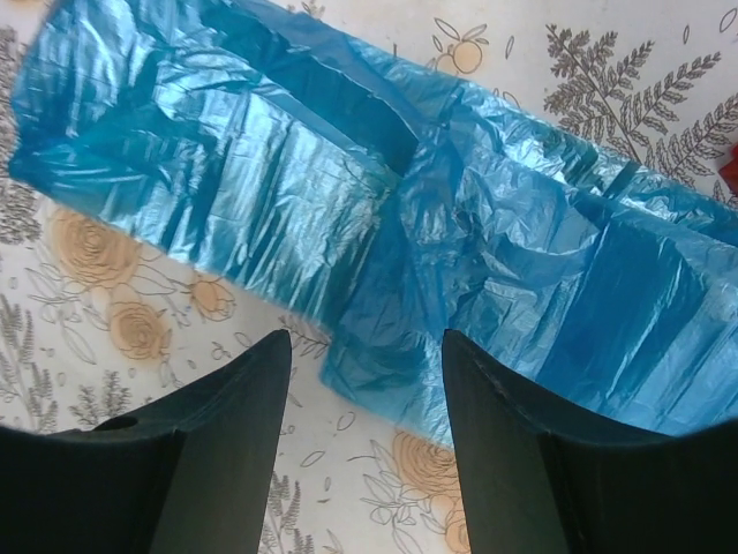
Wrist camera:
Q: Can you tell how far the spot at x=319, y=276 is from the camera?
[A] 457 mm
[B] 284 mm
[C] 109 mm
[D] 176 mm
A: D
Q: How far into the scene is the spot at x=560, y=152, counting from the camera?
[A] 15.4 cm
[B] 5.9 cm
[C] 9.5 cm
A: A
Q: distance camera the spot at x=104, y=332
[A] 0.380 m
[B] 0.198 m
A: B
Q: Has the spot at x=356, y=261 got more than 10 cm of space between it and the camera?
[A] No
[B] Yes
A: B
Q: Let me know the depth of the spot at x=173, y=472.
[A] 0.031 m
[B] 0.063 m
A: B
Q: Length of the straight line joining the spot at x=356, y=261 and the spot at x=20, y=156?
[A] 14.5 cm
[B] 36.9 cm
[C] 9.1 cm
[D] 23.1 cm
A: A
